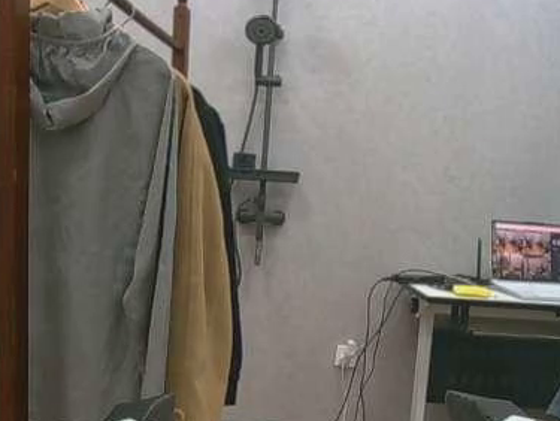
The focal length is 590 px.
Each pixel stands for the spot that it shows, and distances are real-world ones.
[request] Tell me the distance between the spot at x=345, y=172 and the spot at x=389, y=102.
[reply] approximately 0.33 m
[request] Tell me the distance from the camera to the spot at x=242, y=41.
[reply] approximately 2.39 m
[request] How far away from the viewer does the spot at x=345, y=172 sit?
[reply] approximately 2.41 m
